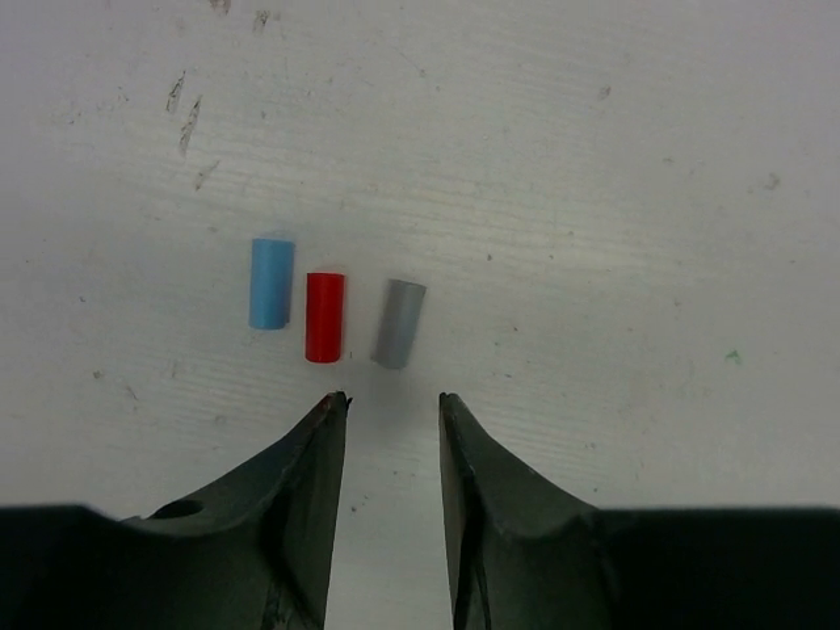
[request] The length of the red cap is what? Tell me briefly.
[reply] Roughly 3.1 cm.
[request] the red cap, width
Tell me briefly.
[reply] roughly 1.2 cm
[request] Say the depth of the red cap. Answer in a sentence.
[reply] The depth is 17.2 cm.
